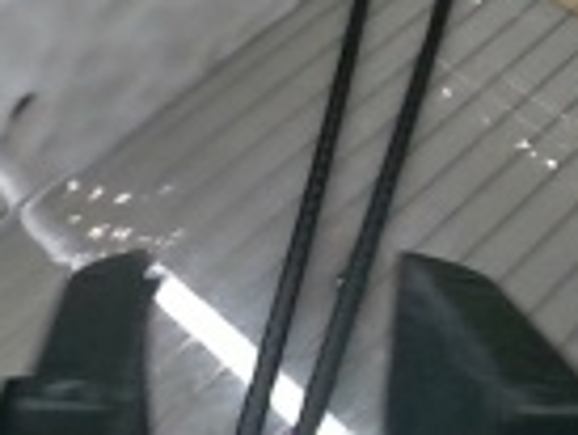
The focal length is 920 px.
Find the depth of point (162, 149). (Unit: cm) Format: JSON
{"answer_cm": 25.0}
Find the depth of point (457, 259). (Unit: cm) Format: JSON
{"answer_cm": 23.5}
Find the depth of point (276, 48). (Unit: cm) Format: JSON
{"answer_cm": 27.1}
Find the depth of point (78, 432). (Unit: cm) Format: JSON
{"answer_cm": 6.9}
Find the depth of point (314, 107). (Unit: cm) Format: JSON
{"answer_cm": 26.0}
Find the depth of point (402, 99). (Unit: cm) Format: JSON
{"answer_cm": 26.2}
